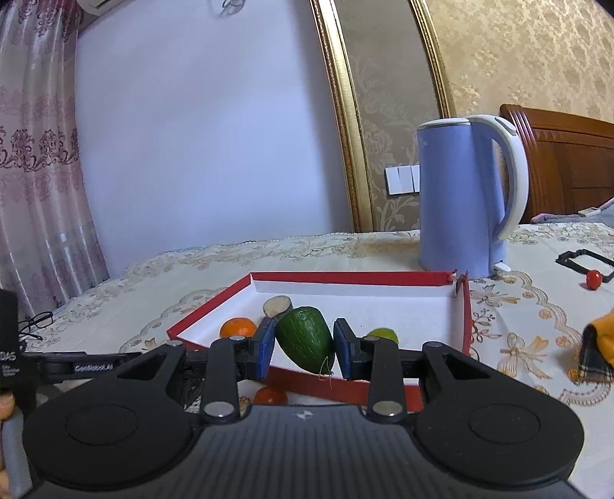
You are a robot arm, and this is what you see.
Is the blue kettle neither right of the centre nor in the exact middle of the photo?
no
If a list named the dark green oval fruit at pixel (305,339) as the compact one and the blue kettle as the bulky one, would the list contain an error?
no
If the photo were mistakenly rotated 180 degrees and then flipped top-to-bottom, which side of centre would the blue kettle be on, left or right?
left
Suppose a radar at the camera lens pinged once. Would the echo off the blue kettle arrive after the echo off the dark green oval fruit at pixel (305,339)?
yes
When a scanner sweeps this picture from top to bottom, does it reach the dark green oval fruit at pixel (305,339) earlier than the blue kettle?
no
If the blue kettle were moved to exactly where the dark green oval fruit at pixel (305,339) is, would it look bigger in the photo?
yes
